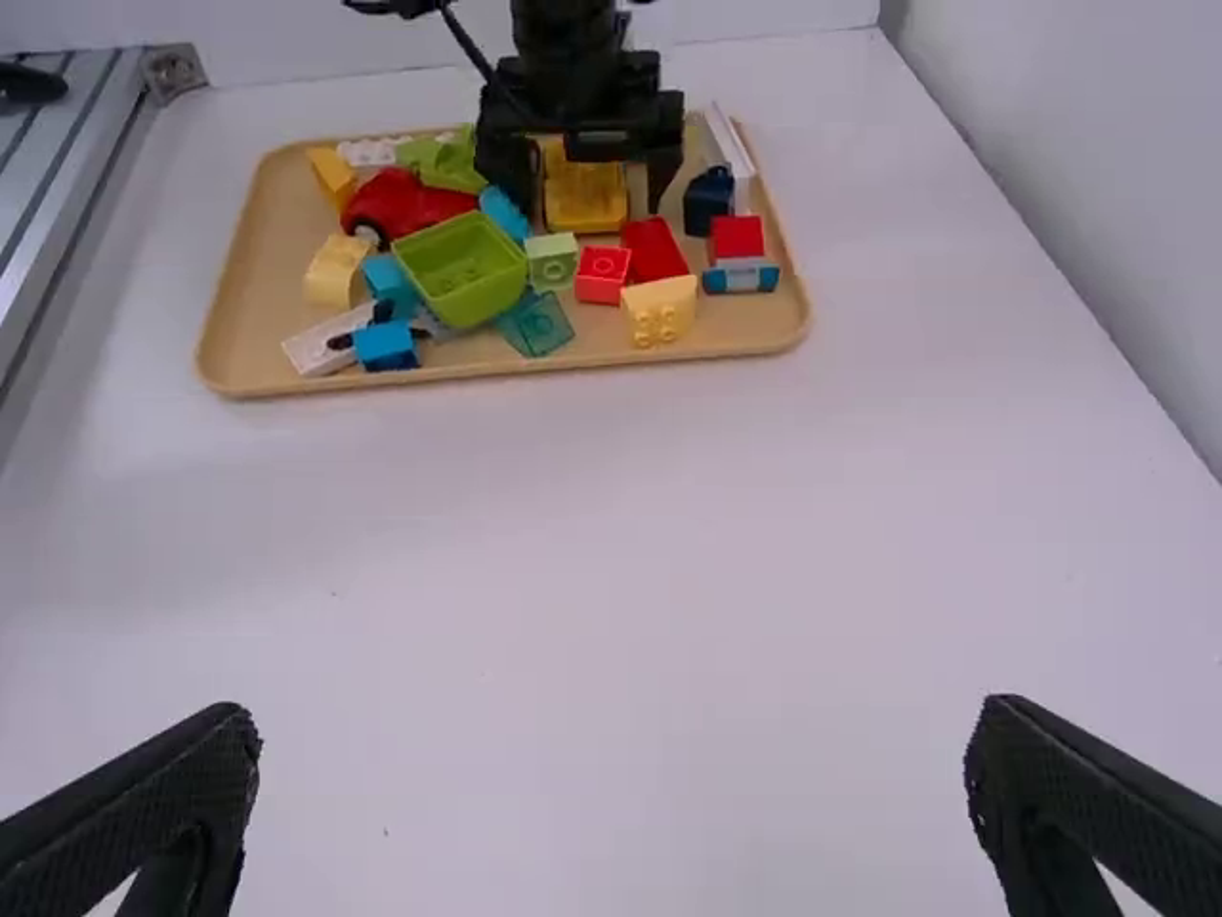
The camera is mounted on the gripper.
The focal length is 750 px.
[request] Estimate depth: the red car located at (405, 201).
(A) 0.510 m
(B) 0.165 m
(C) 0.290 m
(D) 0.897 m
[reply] (A) 0.510 m
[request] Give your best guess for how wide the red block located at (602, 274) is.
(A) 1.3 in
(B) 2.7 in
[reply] (A) 1.3 in
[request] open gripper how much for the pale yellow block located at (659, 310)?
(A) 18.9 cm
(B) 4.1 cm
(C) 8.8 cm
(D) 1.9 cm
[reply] (B) 4.1 cm
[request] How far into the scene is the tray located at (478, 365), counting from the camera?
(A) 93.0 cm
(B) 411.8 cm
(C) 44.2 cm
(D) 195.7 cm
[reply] (C) 44.2 cm
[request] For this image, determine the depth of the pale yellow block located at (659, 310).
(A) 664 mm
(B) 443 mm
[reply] (B) 443 mm
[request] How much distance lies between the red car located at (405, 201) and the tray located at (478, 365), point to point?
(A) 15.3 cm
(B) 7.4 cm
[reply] (A) 15.3 cm
